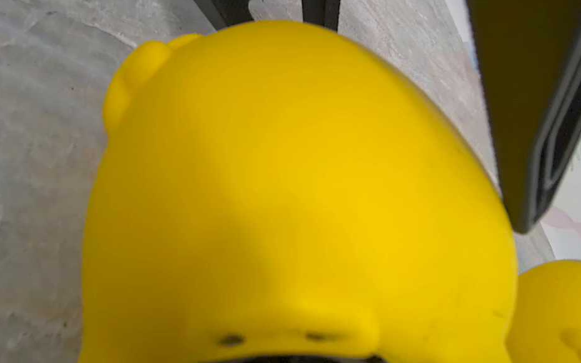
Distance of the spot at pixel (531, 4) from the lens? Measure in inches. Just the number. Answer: 2.4
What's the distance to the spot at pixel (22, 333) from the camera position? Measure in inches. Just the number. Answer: 4.5
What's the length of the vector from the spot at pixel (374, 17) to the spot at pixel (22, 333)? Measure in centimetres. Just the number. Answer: 33.2
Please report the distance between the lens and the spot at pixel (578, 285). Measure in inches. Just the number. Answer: 10.9
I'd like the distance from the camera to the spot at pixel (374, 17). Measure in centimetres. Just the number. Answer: 35.9
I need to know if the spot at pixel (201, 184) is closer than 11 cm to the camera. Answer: yes
